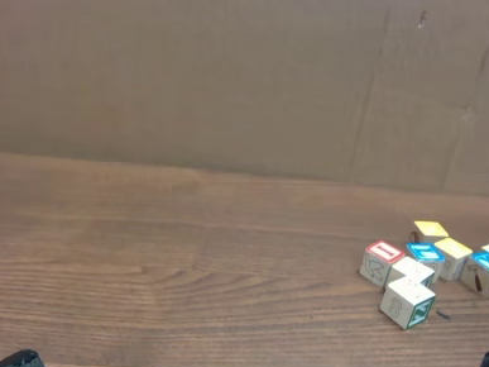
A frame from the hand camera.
Does moving the pale cube at pixel (383, 255) to the image centre require increasing its x-coordinate?
Answer:
no
Hit the pale cube at pixel (383, 255) sideways toward the farthest side edge of the frame. Which way is that, left or right?
Answer:
left
